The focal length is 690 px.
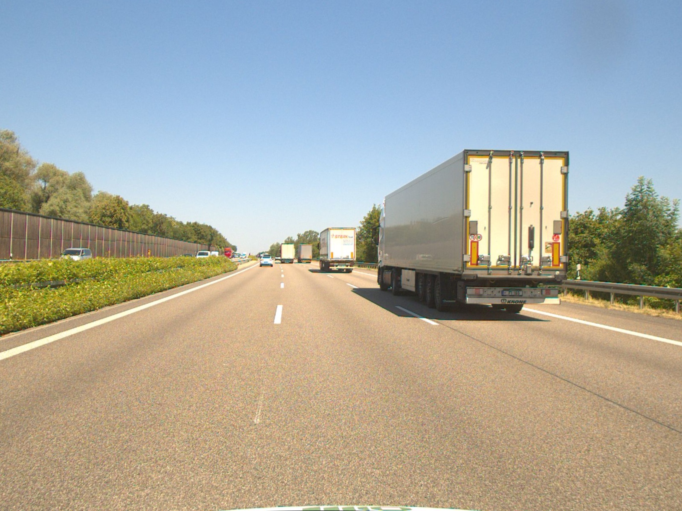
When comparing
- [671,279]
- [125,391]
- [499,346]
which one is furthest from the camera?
[671,279]

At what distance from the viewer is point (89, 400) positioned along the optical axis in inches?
286

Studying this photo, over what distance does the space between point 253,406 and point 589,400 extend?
365cm

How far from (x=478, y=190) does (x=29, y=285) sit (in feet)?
37.3

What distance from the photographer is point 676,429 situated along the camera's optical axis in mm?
6332

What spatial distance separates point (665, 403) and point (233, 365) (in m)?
5.49

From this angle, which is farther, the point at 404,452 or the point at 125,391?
the point at 125,391

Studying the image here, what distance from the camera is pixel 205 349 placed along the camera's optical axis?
11365 mm

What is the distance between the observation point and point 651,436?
6.09 meters

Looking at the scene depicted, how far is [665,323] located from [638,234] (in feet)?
37.2

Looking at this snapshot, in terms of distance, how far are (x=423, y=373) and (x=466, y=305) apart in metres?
9.26

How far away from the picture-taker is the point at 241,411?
22.6 feet

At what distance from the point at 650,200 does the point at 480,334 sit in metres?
15.8

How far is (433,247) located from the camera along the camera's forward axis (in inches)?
805

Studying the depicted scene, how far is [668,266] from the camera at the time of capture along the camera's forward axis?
84.2ft

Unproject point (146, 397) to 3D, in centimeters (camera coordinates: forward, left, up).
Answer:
(738, 210, -147)

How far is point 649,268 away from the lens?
89.4ft

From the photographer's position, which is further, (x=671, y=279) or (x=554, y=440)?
(x=671, y=279)

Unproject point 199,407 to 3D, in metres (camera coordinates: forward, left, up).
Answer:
(7.08, 1.46, -1.50)

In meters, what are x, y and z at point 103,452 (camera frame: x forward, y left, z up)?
(5.34, 1.86, -1.47)

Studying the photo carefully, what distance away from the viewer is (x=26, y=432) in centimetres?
585

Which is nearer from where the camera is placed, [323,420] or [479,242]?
[323,420]

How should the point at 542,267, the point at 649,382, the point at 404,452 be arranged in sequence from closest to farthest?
the point at 404,452 < the point at 649,382 < the point at 542,267
